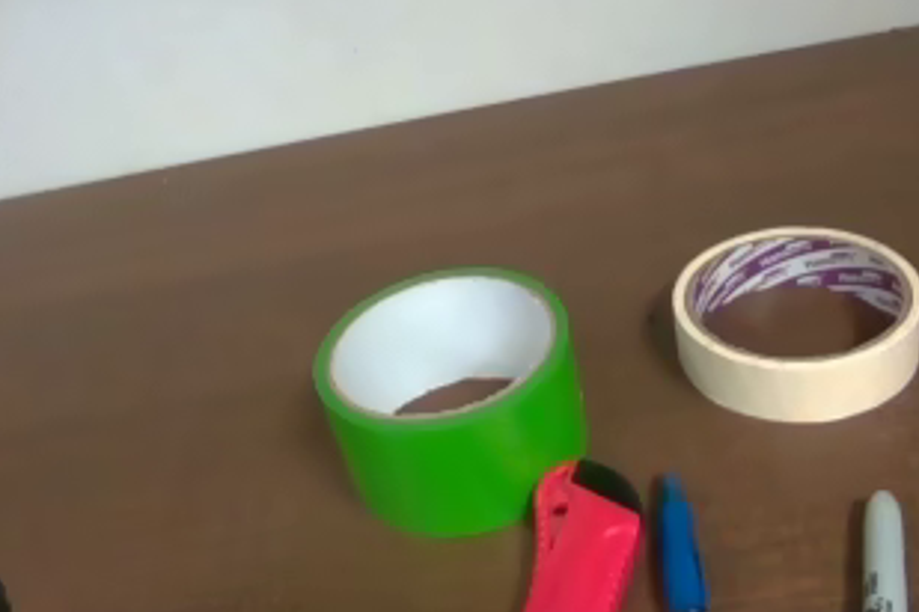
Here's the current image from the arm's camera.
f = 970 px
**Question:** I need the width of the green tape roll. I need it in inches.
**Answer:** 3.2 in

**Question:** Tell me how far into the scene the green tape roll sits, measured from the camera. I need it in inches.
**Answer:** 15.0 in

